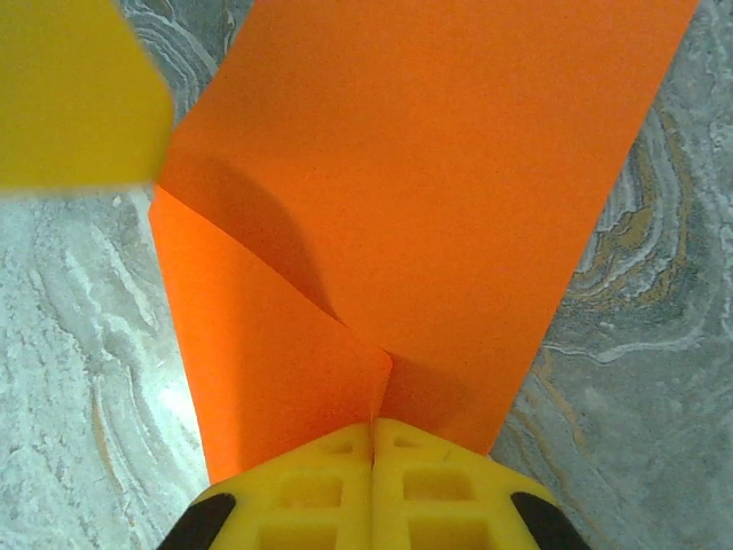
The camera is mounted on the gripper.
Q: Checking: how far is point column 486, row 251 from my camera right now? Answer in m. Reply in plain English.
A: The camera is separated from point column 486, row 251 by 0.096m.
Q: depth from camera for point column 54, row 225
Answer in m. Reply in plain English.
A: The z-distance from the camera to point column 54, row 225 is 0.119m.
Q: From where this photo was taken, how far away is point column 88, row 198? Answer in m. Reply in plain English.
A: In camera coordinates, point column 88, row 198 has a depth of 0.118m.
Q: Estimate the distance between the camera and point column 219, row 232. Answer in m. Reply in plain English.
A: The distance between the lens and point column 219, row 232 is 0.108m.
Q: For this image, is point column 367, row 249 less than 0.073m away from the camera? Answer yes or no.
A: no
Q: So how far away from us is point column 230, row 114 in this picture? Answer in m. Reply in plain English.
A: The distance from the camera to point column 230, row 114 is 0.111m.
Q: Estimate the distance between the camera and point column 211, row 154. Answer in m. Reply in plain English.
A: From where the picture was taken, point column 211, row 154 is about 0.110m away.
